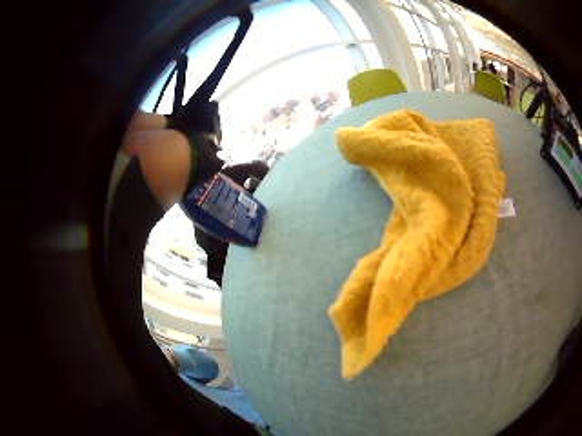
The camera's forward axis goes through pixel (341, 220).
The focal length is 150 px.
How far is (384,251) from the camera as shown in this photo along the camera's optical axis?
0.116 meters

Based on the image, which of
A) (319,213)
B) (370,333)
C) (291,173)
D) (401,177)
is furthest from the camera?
(291,173)

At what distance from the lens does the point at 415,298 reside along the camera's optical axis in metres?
0.092

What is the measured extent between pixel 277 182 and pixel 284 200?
105mm

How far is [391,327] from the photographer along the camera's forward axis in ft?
0.280

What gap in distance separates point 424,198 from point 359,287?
0.092 metres

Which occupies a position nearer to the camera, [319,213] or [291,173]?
[319,213]

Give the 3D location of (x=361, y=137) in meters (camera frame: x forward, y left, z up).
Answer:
(0.155, -0.023, 0.096)

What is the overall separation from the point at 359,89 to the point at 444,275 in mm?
1011

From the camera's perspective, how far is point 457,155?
0.125 metres

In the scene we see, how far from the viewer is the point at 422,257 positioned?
0.093 metres

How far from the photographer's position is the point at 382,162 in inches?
6.04

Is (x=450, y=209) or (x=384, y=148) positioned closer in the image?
(x=450, y=209)

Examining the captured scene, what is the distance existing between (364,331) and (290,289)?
10.8 centimetres

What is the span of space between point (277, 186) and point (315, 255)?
242mm

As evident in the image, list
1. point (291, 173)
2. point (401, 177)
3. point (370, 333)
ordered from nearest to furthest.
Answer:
point (370, 333) < point (401, 177) < point (291, 173)

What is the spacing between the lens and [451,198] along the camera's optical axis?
0.331 ft

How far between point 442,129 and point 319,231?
0.228 m

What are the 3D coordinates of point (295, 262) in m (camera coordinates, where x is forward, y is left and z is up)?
(0.183, 0.059, -0.056)

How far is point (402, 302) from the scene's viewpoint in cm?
8.9

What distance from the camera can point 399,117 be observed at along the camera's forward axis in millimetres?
160

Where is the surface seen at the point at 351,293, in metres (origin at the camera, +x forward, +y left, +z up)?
(0.108, -0.008, -0.058)

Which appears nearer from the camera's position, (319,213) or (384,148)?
(384,148)
